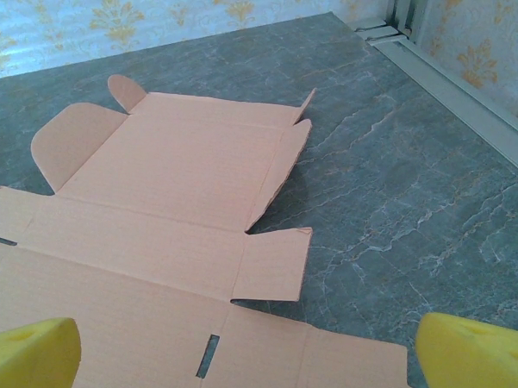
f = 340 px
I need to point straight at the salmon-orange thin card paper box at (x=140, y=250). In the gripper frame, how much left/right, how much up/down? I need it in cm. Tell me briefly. Go 6.4cm left and 4.1cm down.
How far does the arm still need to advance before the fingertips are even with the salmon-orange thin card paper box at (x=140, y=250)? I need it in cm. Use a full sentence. To be level with the salmon-orange thin card paper box at (x=140, y=250), the gripper must still advance 10.1cm.
